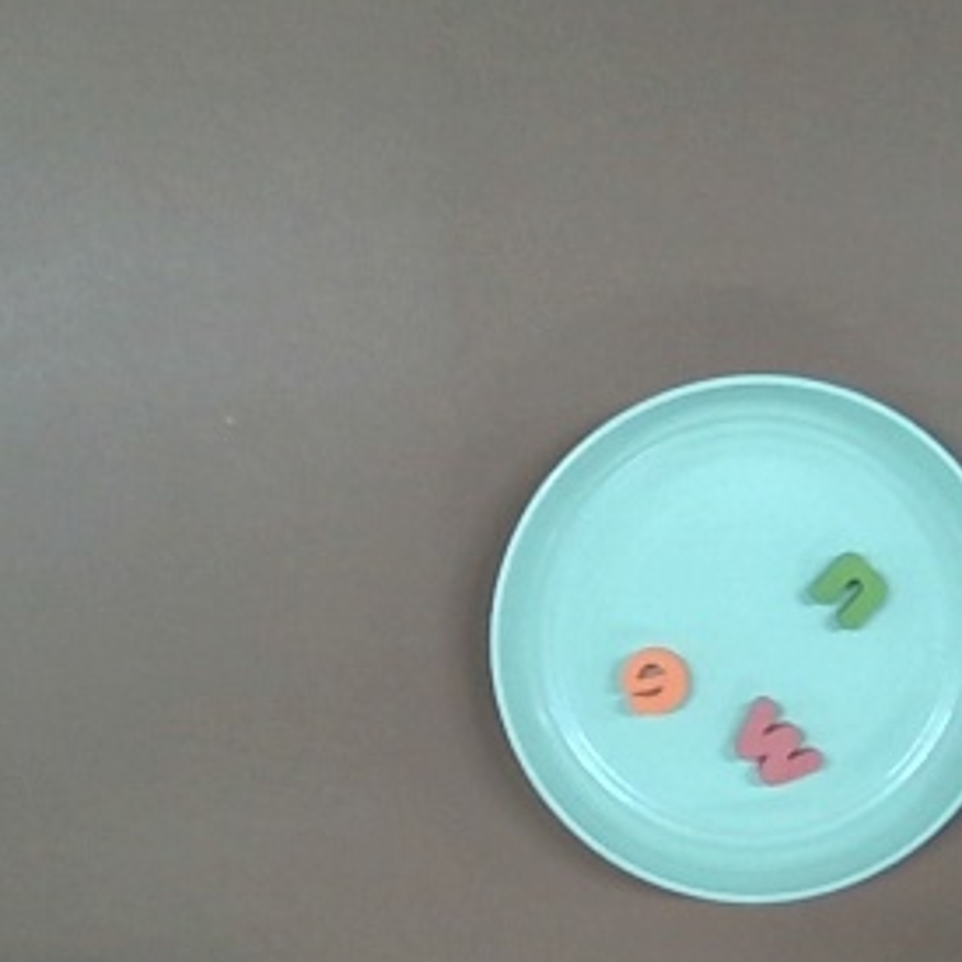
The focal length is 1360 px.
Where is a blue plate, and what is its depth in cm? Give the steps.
Location: (687, 529)
Endpoints: (570, 825), (943, 452)
Span in pixels = sqrt((943 - 570)^2 + (825 - 452)^2) = 528 px
True span ≈ 19.8 cm
Depth = focal length * true span / span in pixels = 1360 * 19.8 / 528 = 51.0 cm
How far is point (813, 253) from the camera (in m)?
0.507
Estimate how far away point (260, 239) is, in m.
0.506
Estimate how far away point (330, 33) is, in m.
0.495
